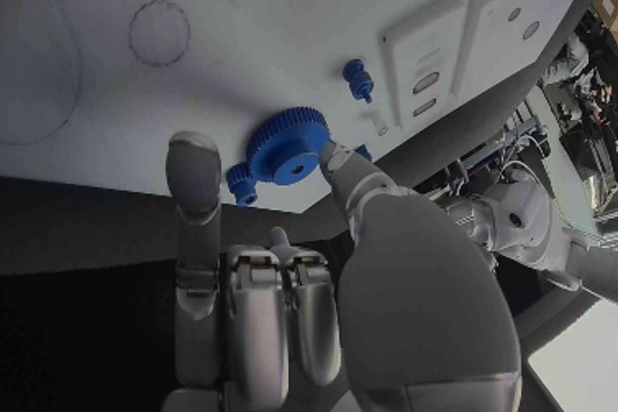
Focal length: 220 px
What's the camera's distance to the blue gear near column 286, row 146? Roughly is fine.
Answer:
Looks like 14 centimetres.
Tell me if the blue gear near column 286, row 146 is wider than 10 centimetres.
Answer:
no
